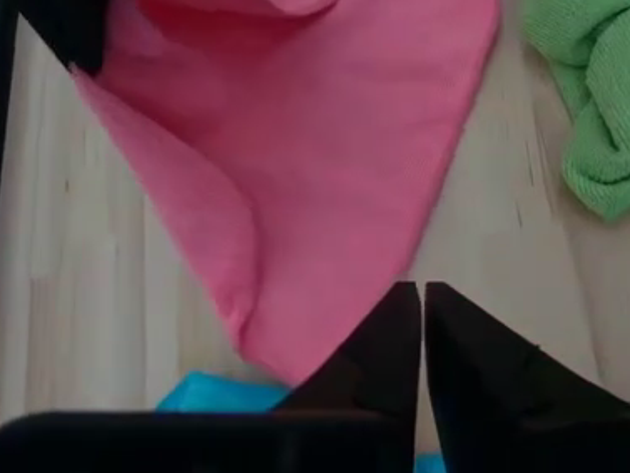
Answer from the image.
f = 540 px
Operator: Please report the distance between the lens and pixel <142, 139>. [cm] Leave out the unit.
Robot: 27.3
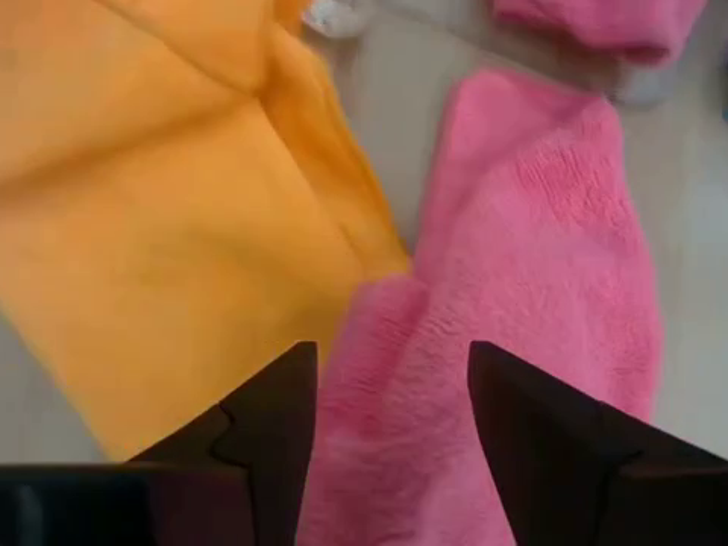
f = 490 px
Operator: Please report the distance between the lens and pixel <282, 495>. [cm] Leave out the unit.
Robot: 8.0
